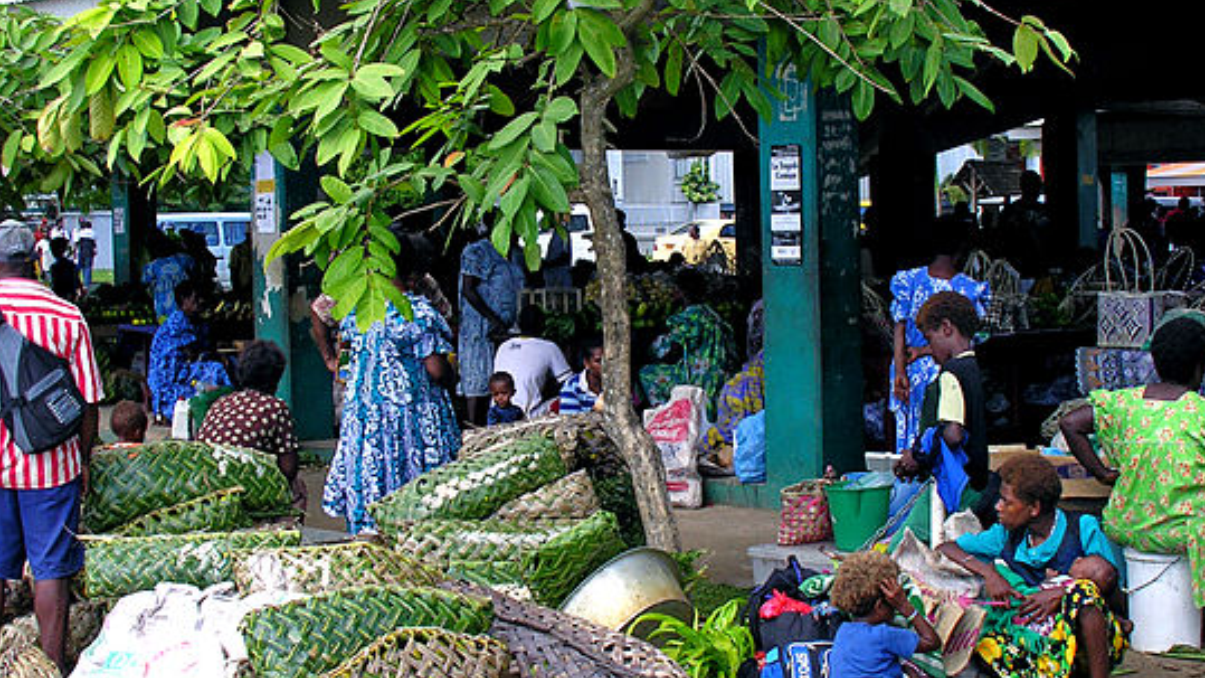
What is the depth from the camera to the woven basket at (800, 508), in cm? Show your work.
Edges: (804, 480), (804, 545)
Real span across the line of sight ~ 30.5 cm
Span in pixels = 545 - 480 = 65 px
Focal length ~ 1660 px
Depth = focal length * real span / span in pixels = 1660 * 30.5 / 65 = 778.9 cm
